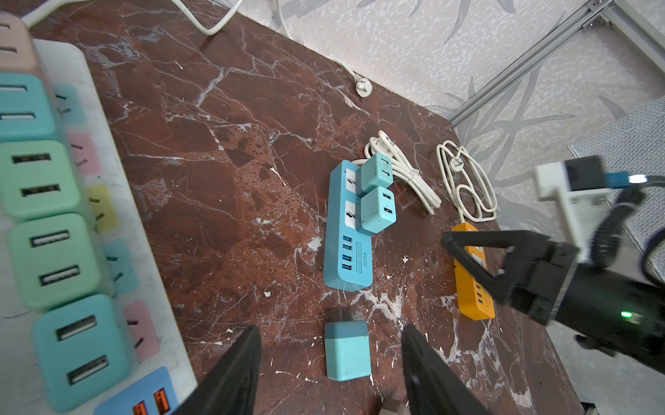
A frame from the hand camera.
**Estimate the distance that separates the blue power strip at pixel (347,230) and the loose teal plug at pixel (347,354). Use centimeters. No need to be exact.**
12

**Check whether the loose teal plug measures more than 2 centimeters from side to side.**
yes

**how far away is the blue power strip from the camera in this shot
Use centimeters. No need to be exact.**
28

